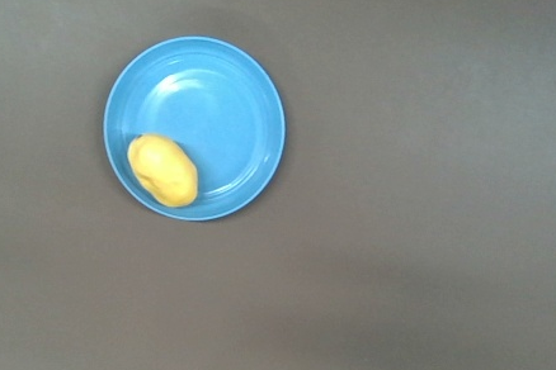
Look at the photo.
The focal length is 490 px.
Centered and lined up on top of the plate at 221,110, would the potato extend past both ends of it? no
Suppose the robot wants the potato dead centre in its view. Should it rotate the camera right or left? left
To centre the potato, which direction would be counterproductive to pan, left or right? right
